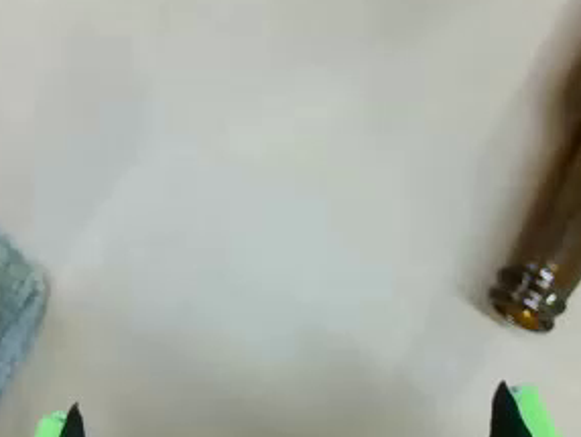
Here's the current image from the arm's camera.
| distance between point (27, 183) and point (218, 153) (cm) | 6.5 |
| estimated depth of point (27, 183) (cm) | 23.8 |
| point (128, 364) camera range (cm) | 23.5 |
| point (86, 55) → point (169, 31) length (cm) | 3.0 |
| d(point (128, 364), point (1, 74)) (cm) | 11.0 |
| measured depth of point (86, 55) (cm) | 24.6 |
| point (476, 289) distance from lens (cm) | 25.5 |
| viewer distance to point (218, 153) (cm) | 24.8 |
